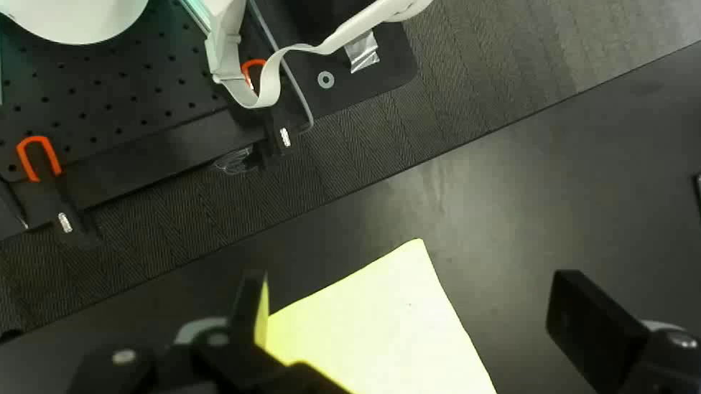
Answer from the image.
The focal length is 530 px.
What distance separates the spot at 661,311 from the towel at 380,326? Measure in centimeters. Don't guess: give 'missing' if it isn't shown.
49.3

From the camera, how far is the spot at 159,309? Measure in centimeters.
64.2

